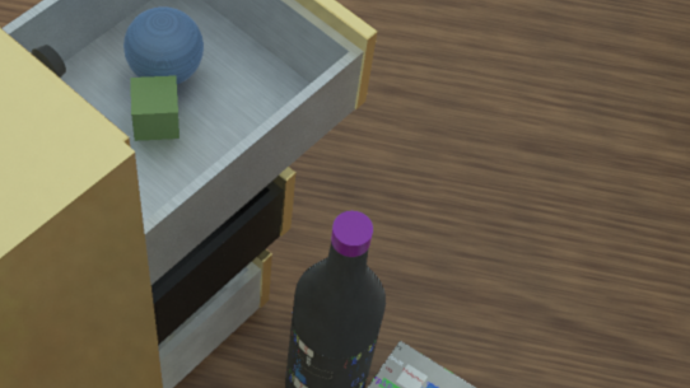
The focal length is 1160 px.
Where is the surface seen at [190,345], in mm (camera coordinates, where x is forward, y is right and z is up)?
(1050, -140, -137)

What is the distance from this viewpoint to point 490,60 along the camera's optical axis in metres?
1.34

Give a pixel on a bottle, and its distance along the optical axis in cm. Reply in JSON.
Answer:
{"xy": [335, 326], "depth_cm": 92.9}

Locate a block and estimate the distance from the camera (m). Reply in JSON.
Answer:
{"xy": [154, 108], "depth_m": 0.931}

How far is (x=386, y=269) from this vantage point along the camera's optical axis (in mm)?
1188

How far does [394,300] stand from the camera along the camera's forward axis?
116.9 centimetres

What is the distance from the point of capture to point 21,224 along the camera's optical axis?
65.7 centimetres

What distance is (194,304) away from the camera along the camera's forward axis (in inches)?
39.06

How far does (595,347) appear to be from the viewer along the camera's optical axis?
3.808ft

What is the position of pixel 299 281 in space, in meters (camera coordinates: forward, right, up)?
(0.956, -0.037, -0.072)

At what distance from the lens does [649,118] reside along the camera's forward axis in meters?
1.32

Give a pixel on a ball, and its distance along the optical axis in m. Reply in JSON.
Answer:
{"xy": [163, 45], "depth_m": 0.938}

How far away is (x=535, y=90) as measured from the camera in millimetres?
1327
